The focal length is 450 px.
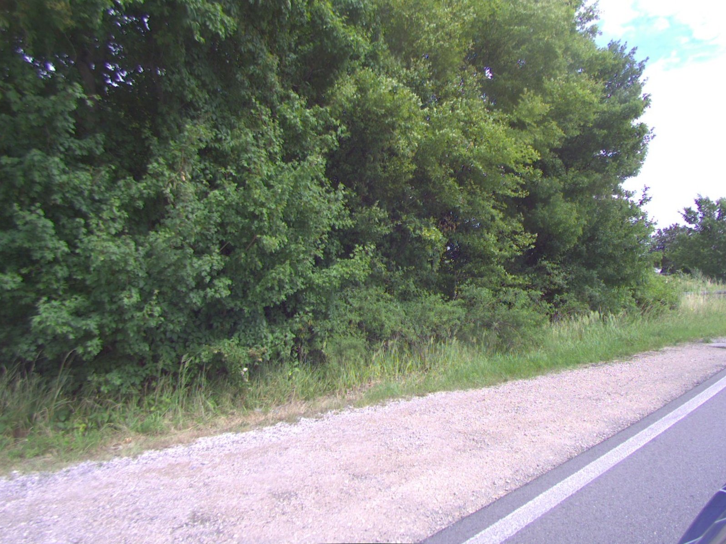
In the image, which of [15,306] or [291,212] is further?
[291,212]

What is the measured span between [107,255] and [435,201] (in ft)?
22.4

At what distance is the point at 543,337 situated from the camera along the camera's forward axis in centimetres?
867

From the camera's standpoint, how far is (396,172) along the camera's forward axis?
8.55m

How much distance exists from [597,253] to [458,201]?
18.5ft

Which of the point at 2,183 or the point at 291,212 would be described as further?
the point at 291,212

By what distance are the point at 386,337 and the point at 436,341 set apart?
1143mm

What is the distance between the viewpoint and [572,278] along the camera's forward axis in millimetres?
12475

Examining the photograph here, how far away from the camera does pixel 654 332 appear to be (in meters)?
10.5

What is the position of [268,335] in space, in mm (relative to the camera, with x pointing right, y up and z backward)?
(-1356, -878, -6492)

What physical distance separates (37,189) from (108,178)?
155 centimetres

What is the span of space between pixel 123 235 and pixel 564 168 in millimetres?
11111

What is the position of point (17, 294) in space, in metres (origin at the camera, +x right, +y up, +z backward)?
(-3.57, -0.22, -4.73)

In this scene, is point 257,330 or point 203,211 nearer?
point 203,211

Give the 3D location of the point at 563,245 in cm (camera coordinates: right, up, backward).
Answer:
(550, 70, -1221)

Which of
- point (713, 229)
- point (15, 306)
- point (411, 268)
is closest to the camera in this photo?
point (15, 306)

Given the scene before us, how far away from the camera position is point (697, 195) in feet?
121

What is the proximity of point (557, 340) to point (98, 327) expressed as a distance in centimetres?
837

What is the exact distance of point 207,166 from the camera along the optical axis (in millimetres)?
6837

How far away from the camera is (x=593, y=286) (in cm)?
1252

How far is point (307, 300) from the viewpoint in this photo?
776 cm

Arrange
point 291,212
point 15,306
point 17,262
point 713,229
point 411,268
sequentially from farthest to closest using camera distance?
point 713,229, point 411,268, point 291,212, point 17,262, point 15,306

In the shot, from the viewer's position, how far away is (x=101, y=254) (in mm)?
4486
